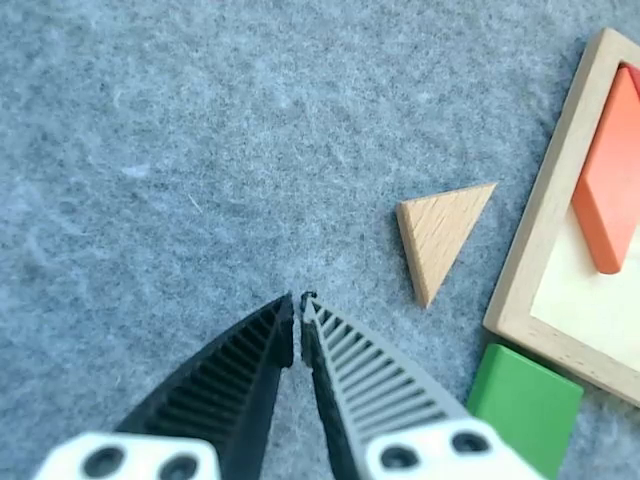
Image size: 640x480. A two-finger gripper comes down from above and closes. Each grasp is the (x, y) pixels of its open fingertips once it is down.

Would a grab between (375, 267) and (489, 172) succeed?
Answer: Yes

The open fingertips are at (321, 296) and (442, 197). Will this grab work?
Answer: No

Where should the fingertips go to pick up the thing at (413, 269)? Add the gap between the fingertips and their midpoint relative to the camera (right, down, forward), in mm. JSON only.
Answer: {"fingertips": [[364, 190], [480, 267]], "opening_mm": 47, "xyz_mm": [34, -4, 148]}

